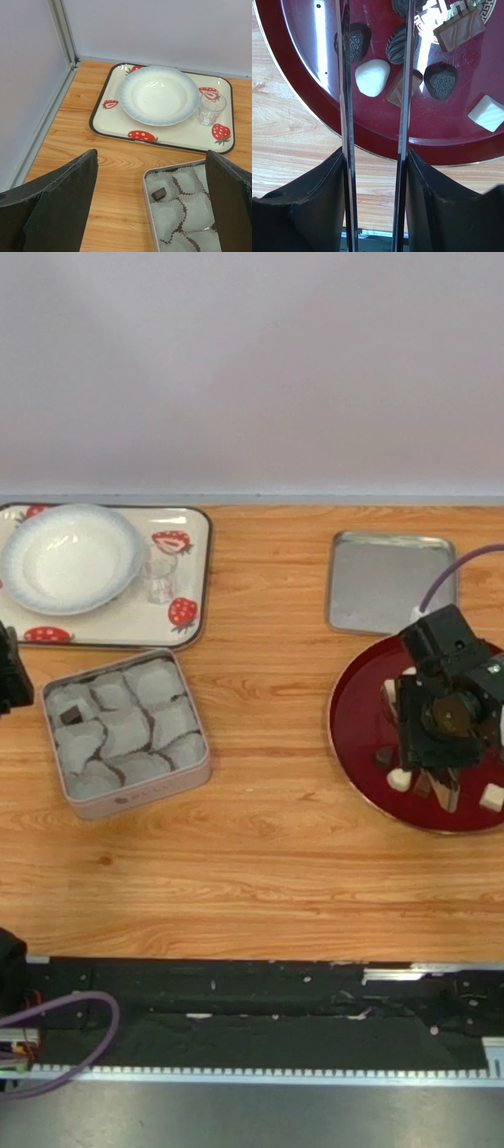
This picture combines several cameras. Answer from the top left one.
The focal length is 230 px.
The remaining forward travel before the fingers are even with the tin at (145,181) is 13.3 cm.
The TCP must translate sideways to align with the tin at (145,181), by 1.4 cm to the left.
